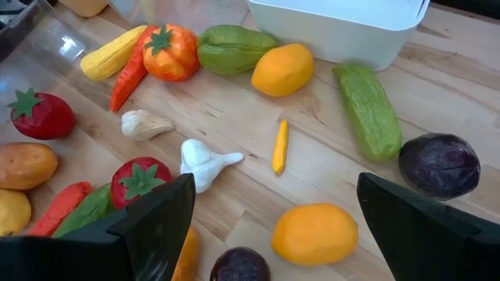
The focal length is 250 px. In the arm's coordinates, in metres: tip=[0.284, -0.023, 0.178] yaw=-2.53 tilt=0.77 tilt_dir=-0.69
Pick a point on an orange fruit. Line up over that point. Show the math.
Orange fruit: at (314, 232)
Going straight down, the gripper lands at: (301, 216)
Offset right in the picture ≈ 0.010 m
Offset up in the picture ≈ -0.015 m
Picture right, in the arm's axes = (cos(yaw), sin(yaw)) = (cos(-2.53), sin(-2.53)) = (-0.819, -0.574)
Picture up, in the arm's axes = (-sin(yaw), cos(yaw)) = (0.574, -0.819)
Move = offset right · picture right + offset up · picture up = 0.010 · (-0.819, -0.574) + (-0.015) · (0.574, -0.819) = (-0.017, 0.007) m
Goal = tip + move = (0.284, -0.023) + (-0.017, 0.007) = (0.267, -0.016) m
Length of the move = √((-0.017)² + 0.007²) = 0.018 m
Already lined up (within 0.02 m)? 0.018 < 0.02, so yes
